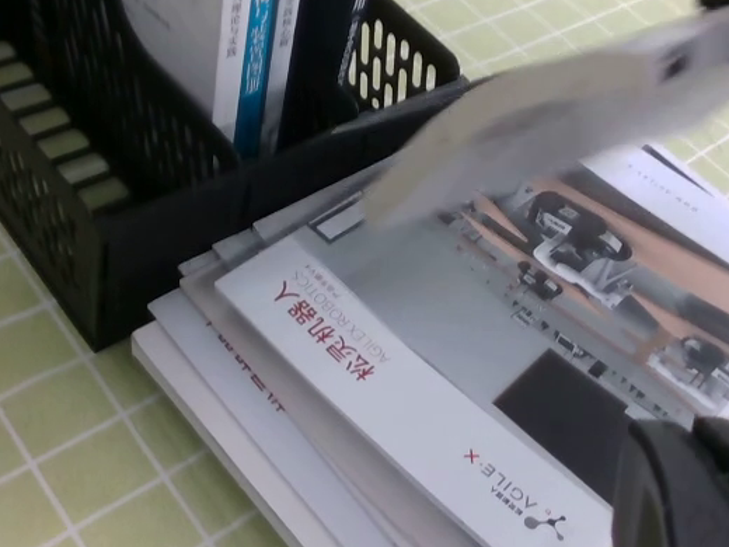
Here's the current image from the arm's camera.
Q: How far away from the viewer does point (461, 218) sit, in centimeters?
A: 45.5 cm
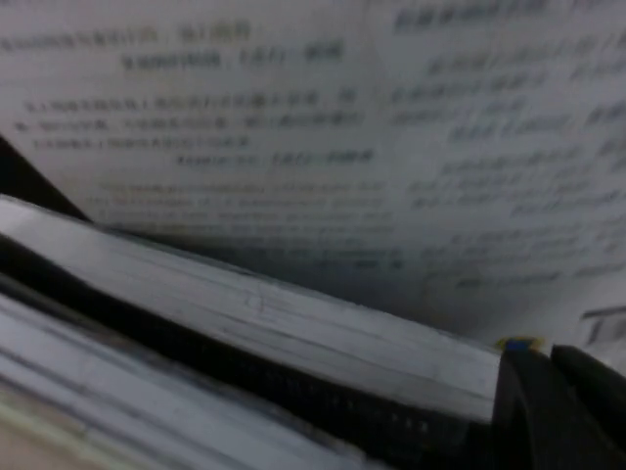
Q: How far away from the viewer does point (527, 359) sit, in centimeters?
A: 10.7 cm
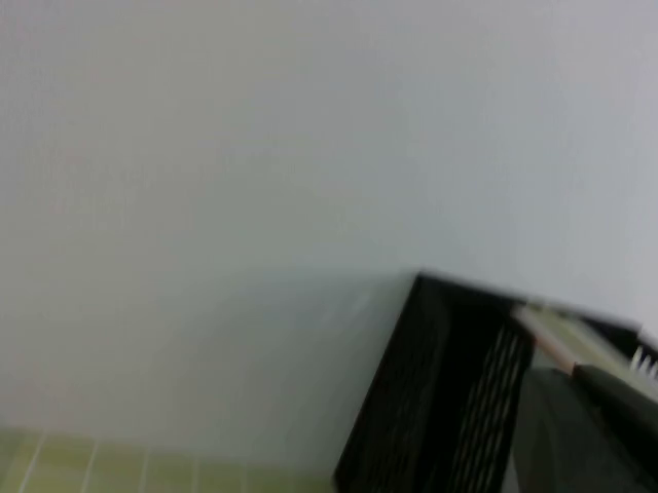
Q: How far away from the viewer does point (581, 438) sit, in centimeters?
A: 8.8 cm
